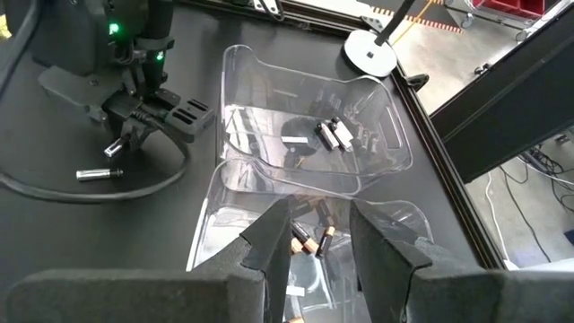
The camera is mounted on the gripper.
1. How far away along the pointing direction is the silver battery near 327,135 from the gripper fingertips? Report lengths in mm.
Estimated 362 mm.
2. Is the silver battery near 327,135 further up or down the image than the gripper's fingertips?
The silver battery near 327,135 is further up in the image.
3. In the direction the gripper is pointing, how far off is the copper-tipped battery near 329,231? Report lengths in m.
0.226 m.
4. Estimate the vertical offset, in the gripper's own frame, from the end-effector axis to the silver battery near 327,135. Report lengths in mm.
Go 67 mm down.
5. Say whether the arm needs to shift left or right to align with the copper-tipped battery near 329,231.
The copper-tipped battery near 329,231? right.
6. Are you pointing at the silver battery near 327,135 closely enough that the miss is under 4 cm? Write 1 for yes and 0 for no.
0
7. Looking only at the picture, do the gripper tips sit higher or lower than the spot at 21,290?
The gripper tips are higher in the picture.
